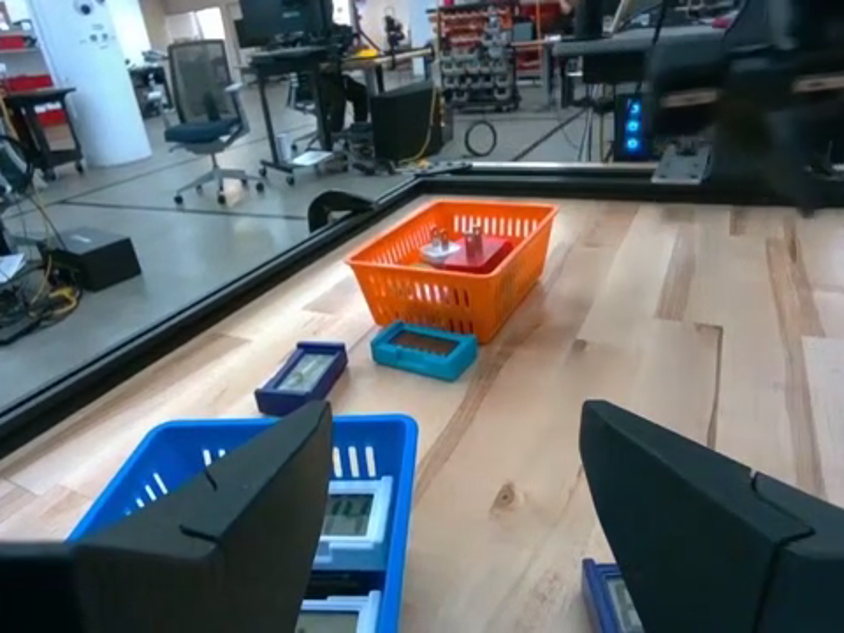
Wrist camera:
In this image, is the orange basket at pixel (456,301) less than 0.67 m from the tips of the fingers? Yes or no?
Yes
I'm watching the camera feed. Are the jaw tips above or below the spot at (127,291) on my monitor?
The jaw tips appear below the spot at (127,291) in the camera image.
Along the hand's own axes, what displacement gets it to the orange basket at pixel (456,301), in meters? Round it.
The fingertips will meet the orange basket at pixel (456,301) after a gripper-frame move of 0.02 m to the right, 0.06 m down and 0.26 m forward.
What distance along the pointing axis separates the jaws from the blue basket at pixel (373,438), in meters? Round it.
About 0.11 m, forward only.
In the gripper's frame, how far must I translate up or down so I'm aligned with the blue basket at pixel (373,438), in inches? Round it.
For the arm to point straight at the blue basket at pixel (373,438), its up/down shift in the end effector's frame is 3 in down.
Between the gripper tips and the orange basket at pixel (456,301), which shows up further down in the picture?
In the picture, the gripper tips appear further down.
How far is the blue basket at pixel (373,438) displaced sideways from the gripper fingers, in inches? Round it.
Roughly 1 in to the left for the blue basket at pixel (373,438).
